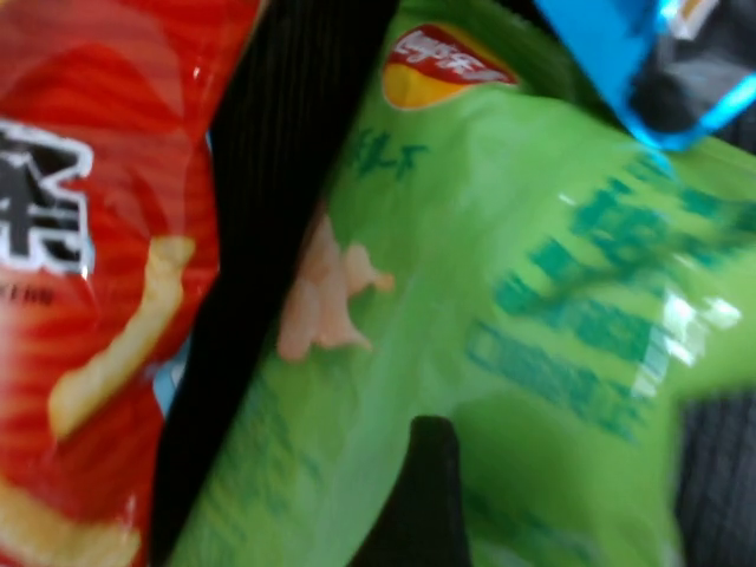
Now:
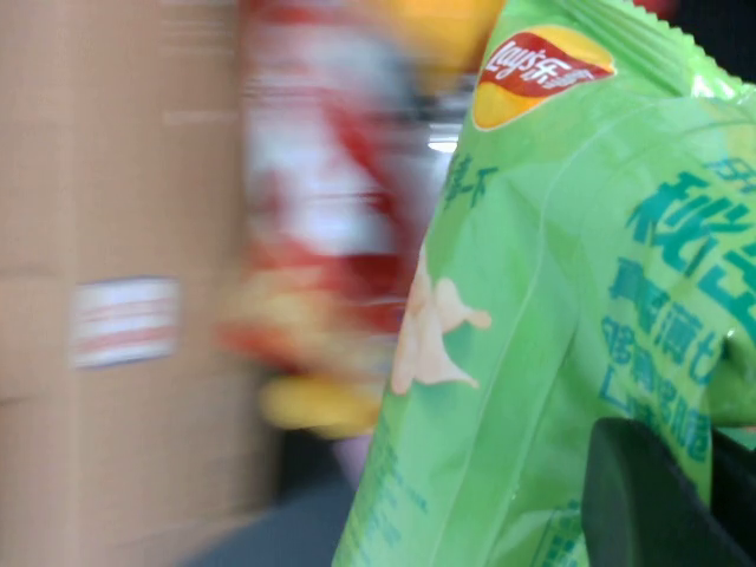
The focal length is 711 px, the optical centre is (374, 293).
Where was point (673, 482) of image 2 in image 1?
on the gripper
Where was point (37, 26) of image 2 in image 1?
out of view
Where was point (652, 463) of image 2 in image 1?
on the gripper
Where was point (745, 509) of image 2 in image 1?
on the gripper
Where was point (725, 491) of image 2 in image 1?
on the gripper
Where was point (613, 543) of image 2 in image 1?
on the gripper
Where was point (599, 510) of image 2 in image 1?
on the gripper
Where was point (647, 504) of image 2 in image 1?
on the gripper
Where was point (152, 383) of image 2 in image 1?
out of view
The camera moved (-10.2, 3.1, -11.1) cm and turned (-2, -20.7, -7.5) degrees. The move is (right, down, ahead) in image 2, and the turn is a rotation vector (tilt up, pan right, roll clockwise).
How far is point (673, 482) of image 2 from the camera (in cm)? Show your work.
Same point in image 1: it moves with the camera, so can't triangulate
Estimated depth ≈ 9.0 cm
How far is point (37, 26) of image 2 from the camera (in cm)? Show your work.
Same point in image 1: out of view, so can't triangulate
Estimated depth ≈ 35.4 cm
